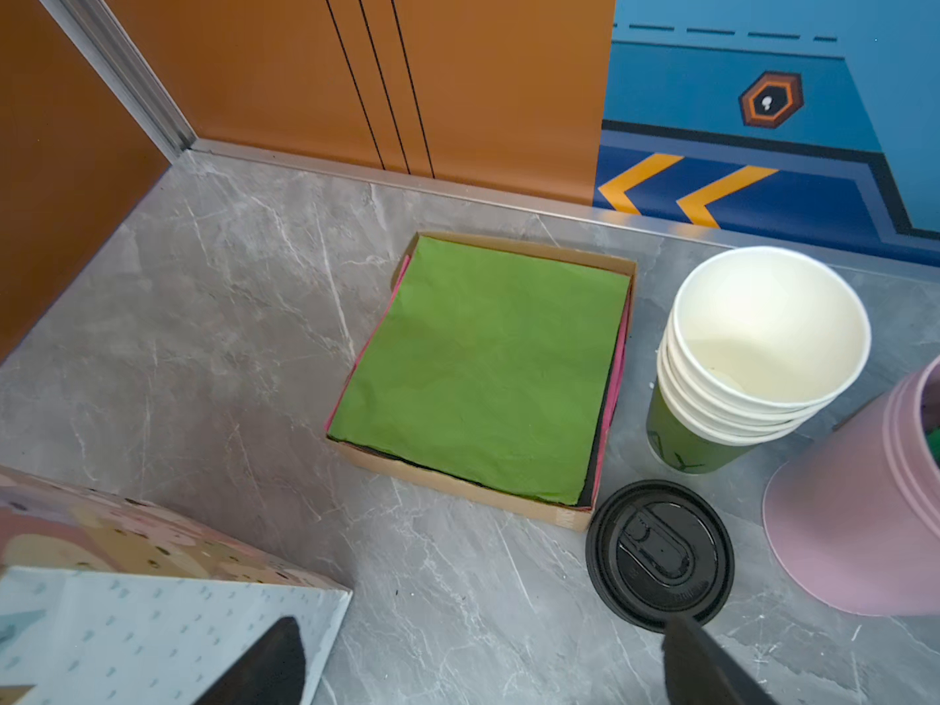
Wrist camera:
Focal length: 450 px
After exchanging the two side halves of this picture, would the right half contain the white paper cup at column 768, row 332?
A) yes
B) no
B)
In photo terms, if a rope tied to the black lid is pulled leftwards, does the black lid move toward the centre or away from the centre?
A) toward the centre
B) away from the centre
A)
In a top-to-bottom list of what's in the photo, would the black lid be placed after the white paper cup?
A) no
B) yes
B)
